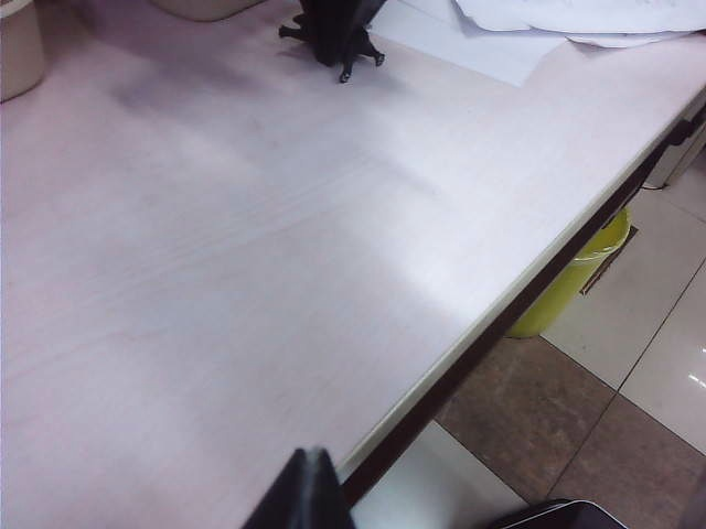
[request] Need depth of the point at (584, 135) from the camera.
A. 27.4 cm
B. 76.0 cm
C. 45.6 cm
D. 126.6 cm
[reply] A
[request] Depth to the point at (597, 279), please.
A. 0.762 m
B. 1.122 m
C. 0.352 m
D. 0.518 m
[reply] B
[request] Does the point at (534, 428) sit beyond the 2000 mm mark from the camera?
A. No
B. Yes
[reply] A
